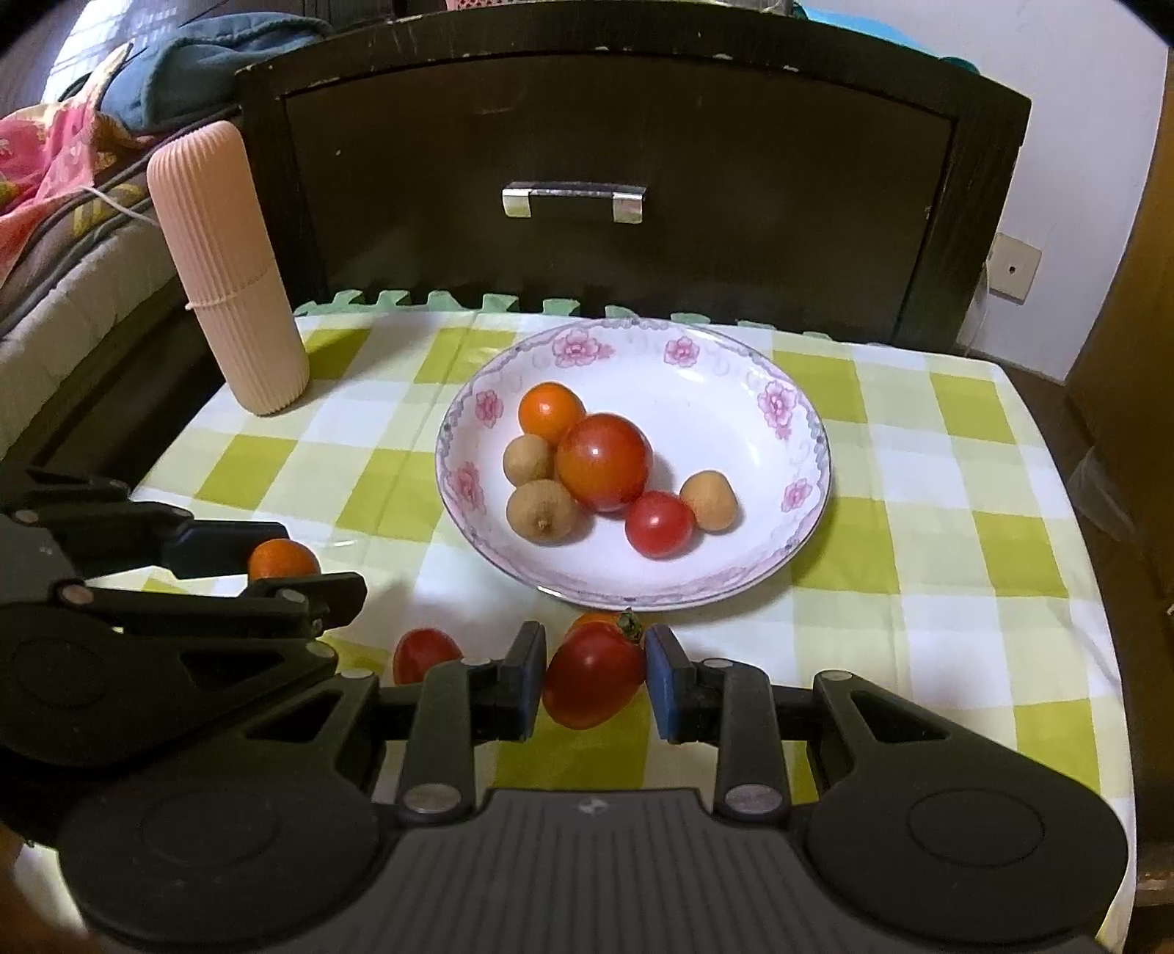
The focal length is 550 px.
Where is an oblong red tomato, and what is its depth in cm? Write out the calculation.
Location: (592, 683)
Edges: (555, 653), (628, 701)
Apparent size = sqrt((628 - 555)^2 + (701 - 653)^2) = 87 px
True size: about 2.3 cm
Distance = focal length * true size / apparent size = 550 * 2.3 / 87 = 14.5 cm
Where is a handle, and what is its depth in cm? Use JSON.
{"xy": [572, 202], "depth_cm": 30.3}
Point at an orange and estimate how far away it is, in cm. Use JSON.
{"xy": [282, 562], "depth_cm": 15.6}
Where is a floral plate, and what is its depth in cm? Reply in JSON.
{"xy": [696, 419], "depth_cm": 29.0}
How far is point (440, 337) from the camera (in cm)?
35.4
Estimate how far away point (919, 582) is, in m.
0.230
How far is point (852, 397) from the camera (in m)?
0.306
